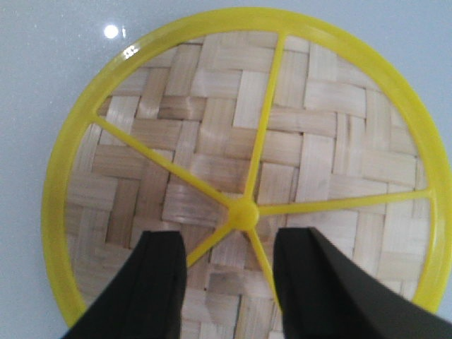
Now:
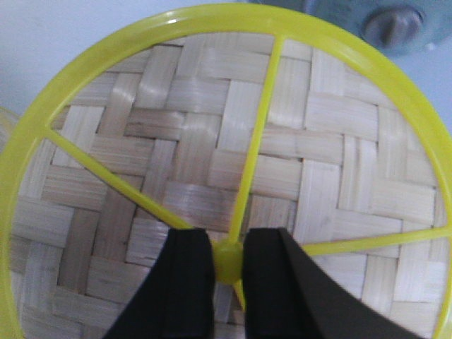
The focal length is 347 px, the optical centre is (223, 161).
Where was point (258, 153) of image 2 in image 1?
moved
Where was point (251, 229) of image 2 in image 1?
moved
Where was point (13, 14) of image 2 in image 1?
out of view
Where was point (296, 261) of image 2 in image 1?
on the gripper
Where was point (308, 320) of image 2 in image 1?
on the gripper
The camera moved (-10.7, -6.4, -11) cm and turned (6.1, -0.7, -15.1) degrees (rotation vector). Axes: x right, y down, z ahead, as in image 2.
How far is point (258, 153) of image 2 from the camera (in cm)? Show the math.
In image 1: it moved, so can't triangulate
Depth by eye: about 14.2 cm
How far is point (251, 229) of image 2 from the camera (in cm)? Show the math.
In image 1: it moved, so can't triangulate
Depth by eye: about 11.6 cm
